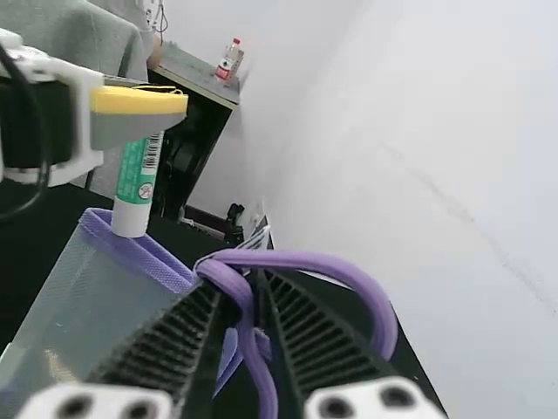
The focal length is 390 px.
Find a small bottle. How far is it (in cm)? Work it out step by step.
Location: (225, 65)
Edges: (219, 78), (239, 39)
Apparent size = sqrt((239 - 219)^2 + (78 - 39)^2) = 44 px
Physical size ≈ 18.4 cm
Distance = focal length * physical size / apparent size = 390 * 18.4 / 44 = 163.1 cm
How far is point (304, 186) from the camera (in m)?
1.427
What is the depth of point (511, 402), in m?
0.519
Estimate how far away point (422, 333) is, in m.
0.697
